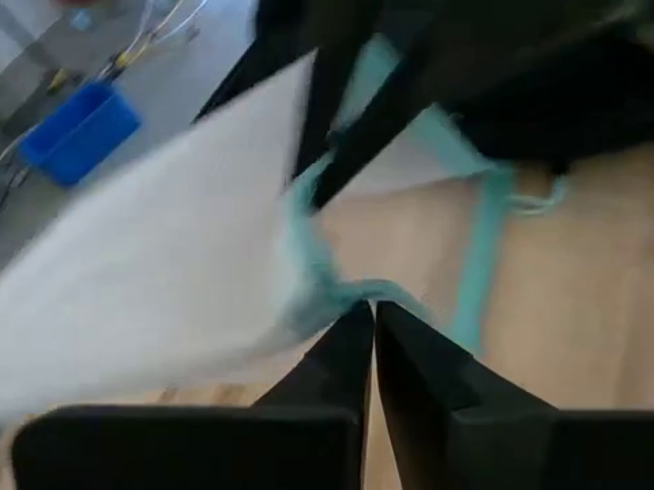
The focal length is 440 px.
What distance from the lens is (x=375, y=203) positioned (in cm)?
38.1

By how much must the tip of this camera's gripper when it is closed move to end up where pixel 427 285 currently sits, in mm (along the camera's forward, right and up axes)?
(206, 62, -9)

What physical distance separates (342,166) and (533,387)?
19.0 centimetres

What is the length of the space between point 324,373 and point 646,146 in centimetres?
35.1

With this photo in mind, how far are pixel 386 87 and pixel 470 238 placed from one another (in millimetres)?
222

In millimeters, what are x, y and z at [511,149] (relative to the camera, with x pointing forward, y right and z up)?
(322, 134, 70)

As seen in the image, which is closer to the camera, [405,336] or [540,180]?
[405,336]

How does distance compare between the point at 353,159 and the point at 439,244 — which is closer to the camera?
the point at 353,159

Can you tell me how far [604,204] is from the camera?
0.30m

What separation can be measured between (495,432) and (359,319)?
0.05 m

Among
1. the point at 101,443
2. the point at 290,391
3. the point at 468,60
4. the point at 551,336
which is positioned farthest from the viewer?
the point at 551,336

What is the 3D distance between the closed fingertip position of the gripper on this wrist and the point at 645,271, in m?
0.24

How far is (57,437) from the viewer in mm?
34

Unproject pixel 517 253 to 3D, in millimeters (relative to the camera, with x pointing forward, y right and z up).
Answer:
(304, 131, -6)

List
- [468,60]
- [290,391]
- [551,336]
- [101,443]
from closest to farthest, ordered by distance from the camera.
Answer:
[101,443], [290,391], [468,60], [551,336]

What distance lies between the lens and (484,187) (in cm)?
34.6

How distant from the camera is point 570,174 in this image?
0.33 meters

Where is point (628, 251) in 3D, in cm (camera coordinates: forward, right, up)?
(27.6, 18.9, -0.4)

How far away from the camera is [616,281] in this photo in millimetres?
268

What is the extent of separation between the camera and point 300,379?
2.60 inches

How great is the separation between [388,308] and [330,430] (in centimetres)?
6.5

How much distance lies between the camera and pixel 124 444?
35 millimetres

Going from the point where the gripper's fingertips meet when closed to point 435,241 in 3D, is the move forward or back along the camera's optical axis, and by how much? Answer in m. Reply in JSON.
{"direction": "forward", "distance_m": 0.225}

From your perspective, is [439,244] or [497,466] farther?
[439,244]

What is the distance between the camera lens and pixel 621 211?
0.29 m

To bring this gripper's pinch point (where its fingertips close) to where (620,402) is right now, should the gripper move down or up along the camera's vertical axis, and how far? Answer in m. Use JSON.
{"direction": "down", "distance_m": 0.063}
